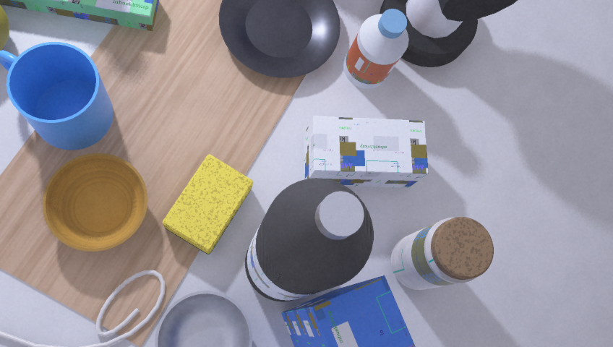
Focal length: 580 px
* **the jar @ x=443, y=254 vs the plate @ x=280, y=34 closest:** The jar.
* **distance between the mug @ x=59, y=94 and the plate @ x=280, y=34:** 0.278 m.
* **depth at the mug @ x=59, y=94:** 0.675 m.
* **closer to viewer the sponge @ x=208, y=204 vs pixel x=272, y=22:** The sponge @ x=208, y=204.
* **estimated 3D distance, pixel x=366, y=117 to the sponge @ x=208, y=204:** 0.235 m.
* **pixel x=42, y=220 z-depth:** 0.640 m.
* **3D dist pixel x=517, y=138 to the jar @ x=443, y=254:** 0.284 m.
